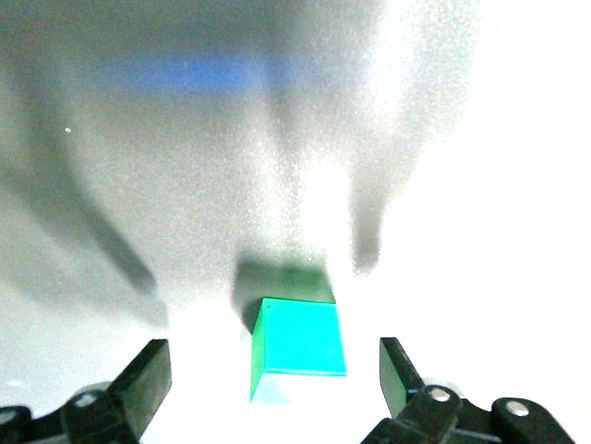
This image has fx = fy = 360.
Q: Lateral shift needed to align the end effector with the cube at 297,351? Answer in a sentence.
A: I need to move sideways to line up with the cube at 297,351, and the move is 0.4 inches right.
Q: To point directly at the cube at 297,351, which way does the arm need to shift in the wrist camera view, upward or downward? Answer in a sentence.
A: To face the cube at 297,351 head-on, the arm should shift in its camera frame up.
